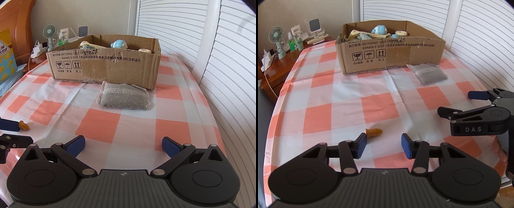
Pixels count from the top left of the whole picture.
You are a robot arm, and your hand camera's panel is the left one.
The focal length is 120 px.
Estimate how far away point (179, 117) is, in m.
0.180
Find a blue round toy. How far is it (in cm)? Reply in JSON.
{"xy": [119, 44], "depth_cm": 33.9}
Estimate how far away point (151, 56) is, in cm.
18.2
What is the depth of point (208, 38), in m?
0.231
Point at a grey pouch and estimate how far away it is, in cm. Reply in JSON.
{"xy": [124, 100], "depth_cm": 19.2}
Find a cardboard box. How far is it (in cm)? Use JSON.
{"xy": [105, 67], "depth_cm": 21.2}
